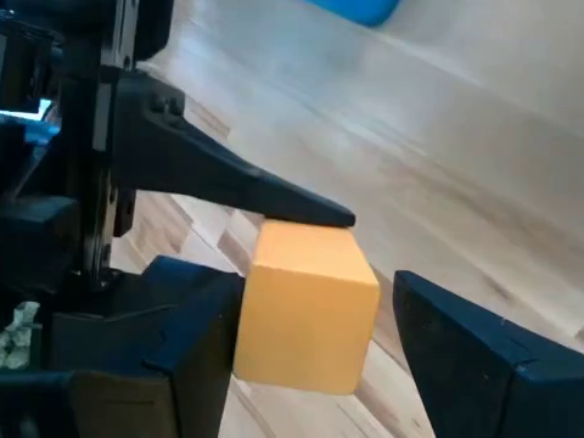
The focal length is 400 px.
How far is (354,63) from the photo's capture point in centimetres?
29.5

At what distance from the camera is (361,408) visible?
29.1cm

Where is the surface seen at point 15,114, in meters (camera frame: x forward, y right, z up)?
(0.109, -0.078, 0.029)

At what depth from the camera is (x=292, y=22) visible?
32.8 centimetres

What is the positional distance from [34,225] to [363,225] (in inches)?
8.94

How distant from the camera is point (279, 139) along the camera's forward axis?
0.335 meters

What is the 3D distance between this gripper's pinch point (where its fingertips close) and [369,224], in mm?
186

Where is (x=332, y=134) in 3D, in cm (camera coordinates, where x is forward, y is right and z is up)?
(30.6, 3.2, 6.5)

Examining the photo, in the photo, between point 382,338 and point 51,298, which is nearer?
point 51,298

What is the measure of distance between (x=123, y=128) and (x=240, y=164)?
3.7 cm

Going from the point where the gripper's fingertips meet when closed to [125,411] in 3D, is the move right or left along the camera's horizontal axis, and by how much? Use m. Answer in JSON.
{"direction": "left", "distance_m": 0.028}

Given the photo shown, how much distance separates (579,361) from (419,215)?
0.213m

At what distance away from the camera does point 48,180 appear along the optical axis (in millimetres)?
112

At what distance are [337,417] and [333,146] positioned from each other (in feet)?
0.685

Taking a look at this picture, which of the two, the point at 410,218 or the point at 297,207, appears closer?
the point at 297,207

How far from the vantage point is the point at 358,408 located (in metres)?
0.292

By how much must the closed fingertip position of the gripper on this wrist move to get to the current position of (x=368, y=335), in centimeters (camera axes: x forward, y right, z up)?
(-2.3, 0.8, -0.7)

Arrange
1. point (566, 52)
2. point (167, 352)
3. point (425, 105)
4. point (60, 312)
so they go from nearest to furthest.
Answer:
point (167, 352) < point (60, 312) < point (566, 52) < point (425, 105)

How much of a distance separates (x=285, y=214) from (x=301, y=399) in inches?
9.69

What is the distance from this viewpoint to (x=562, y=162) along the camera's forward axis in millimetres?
223

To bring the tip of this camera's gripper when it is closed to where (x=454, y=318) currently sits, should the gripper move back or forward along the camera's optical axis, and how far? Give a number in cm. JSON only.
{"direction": "back", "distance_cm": 3.3}

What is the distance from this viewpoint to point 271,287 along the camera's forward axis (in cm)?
8.5

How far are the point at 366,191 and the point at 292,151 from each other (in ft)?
0.245

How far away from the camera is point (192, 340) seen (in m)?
0.067

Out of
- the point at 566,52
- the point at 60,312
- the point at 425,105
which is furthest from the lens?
the point at 425,105

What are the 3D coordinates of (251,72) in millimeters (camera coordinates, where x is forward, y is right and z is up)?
(353, -37, 131)

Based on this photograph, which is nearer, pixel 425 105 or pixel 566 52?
pixel 566 52
